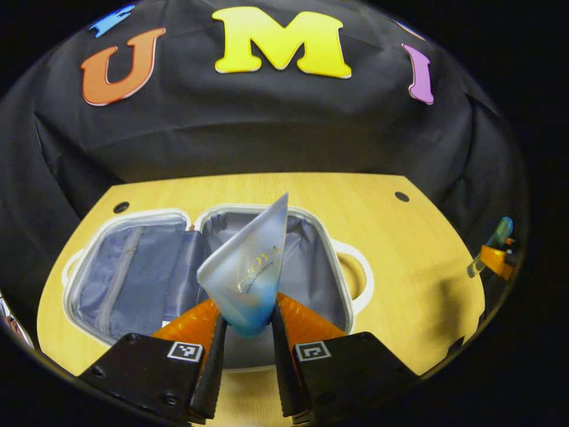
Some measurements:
How much is the distance from the soft tube near (249, 270) to the open suitcase near (135, 278)? Answer: 23.1cm
I'm trying to tell which is farther from the camera, the open suitcase near (135, 278) or the soft tube near (249, 270). Answer: The open suitcase
How much extra distance from the camera does the surface at (230, 228) have compared with the surface at (110, 308)? Answer: 19.1cm
